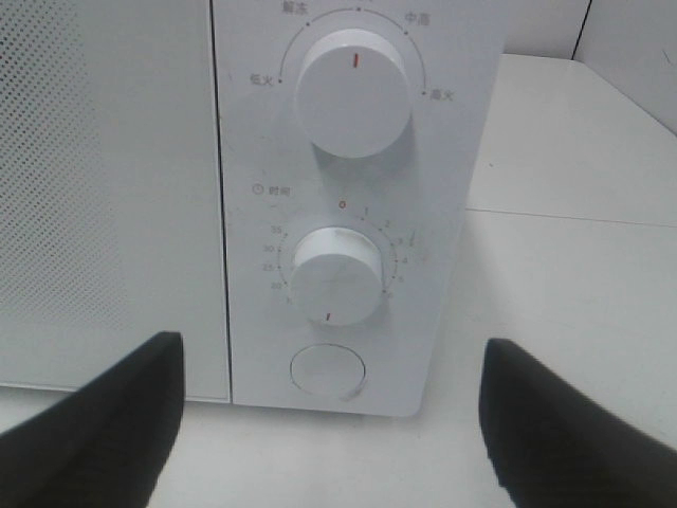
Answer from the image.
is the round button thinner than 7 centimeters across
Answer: yes
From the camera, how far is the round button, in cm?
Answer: about 24.9 centimeters
